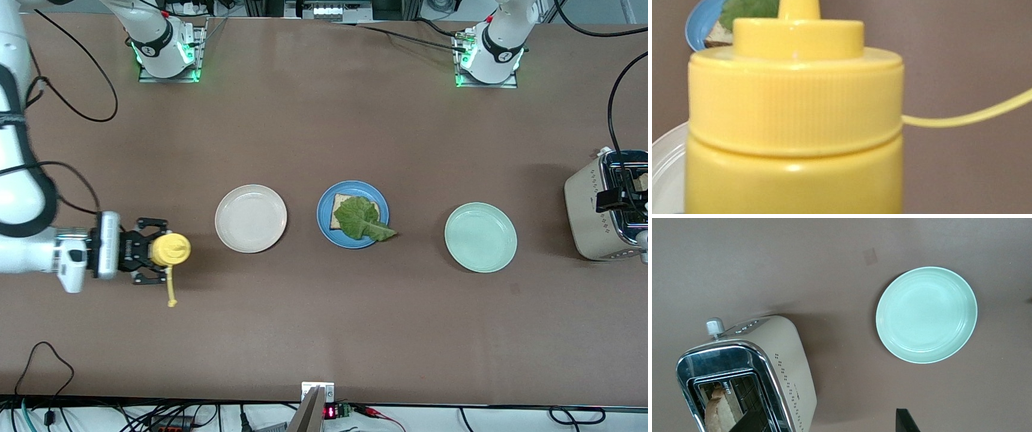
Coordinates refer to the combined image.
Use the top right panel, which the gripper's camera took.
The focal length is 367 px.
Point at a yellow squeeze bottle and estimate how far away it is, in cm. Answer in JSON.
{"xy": [794, 144], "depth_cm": 8.2}
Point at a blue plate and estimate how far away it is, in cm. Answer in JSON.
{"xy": [702, 24], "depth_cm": 56.4}
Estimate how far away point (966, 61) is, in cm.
47.2
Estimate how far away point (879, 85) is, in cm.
8.9
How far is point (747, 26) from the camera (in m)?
0.090
